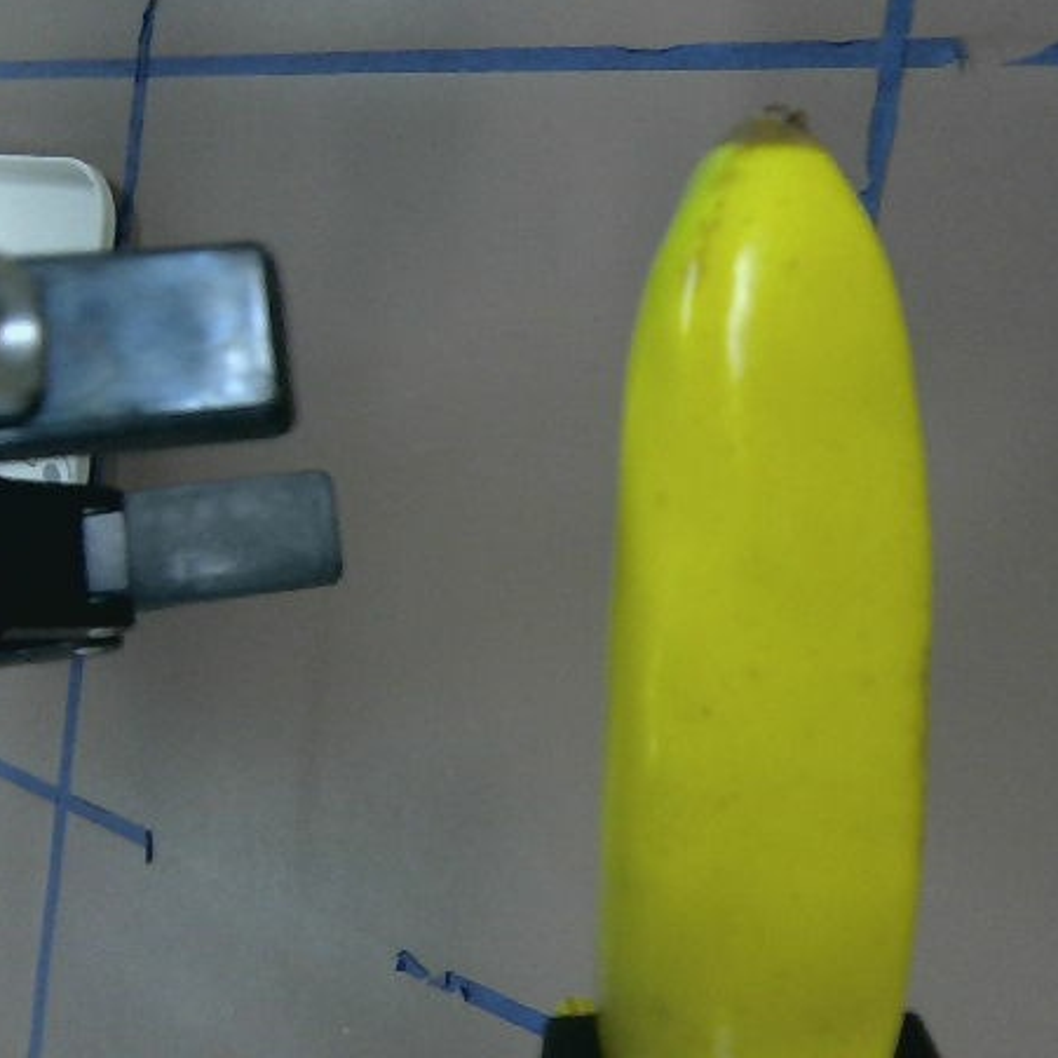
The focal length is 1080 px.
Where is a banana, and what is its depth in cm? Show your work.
Pixel: (768, 613)
Edges: (615, 580), (929, 590)
Size in pixels = sqrt((929 - 615)^2 + (590 - 580)^2) = 314 px
Actual size: about 3.5 cm
Distance = focal length * actual size / size in pixels = 1080 * 3.5 / 314 = 12.0 cm
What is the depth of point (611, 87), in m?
0.435
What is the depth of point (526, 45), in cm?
45.4
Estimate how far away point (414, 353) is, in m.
0.483
